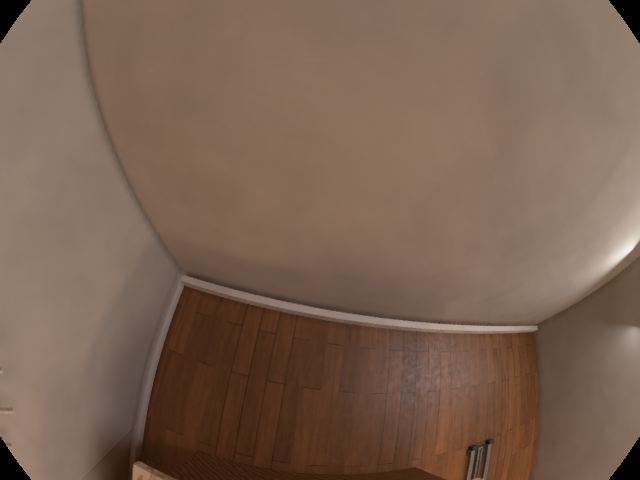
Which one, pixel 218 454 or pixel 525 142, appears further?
pixel 218 454

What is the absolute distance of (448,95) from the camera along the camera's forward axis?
0.394 meters

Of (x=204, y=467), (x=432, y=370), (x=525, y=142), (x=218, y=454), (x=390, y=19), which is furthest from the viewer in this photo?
(x=432, y=370)

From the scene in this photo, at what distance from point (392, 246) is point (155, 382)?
5.584 feet

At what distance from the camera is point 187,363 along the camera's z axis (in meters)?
1.177

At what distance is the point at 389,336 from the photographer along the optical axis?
155.2 cm

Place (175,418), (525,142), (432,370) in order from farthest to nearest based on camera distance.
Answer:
(432,370), (175,418), (525,142)

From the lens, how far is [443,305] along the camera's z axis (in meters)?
1.335

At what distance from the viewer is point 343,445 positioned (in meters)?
1.041

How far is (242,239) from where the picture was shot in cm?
99.6

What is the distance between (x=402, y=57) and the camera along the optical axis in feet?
1.150

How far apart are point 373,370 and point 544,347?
7.436 ft

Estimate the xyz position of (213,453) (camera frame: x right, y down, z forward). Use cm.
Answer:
(-67.4, 135.0, 85.6)

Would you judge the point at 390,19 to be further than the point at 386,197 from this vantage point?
No

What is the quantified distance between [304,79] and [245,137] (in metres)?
0.241

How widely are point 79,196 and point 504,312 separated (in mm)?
2743

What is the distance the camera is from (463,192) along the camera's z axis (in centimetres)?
61.1

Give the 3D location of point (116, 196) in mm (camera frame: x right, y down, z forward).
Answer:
(-905, -193, 705)

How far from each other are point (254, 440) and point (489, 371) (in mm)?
2039

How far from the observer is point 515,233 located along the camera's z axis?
0.699 metres

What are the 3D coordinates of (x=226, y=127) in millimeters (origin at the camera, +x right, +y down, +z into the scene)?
(-264, -318, 548)

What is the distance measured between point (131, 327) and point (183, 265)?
584 millimetres
